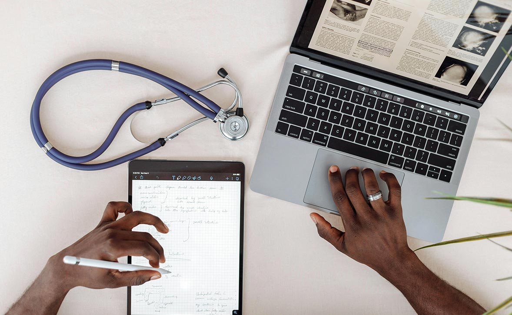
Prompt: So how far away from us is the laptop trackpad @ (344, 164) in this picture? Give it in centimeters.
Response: 76.8 centimeters

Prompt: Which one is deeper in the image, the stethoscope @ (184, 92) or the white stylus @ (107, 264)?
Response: the stethoscope

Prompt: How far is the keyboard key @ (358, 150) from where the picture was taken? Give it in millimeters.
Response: 767 millimeters

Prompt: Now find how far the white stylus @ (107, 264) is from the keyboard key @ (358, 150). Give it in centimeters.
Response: 40.9 centimeters

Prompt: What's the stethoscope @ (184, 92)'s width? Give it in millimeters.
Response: 137 millimeters

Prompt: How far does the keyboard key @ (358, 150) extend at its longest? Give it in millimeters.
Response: 96 millimeters

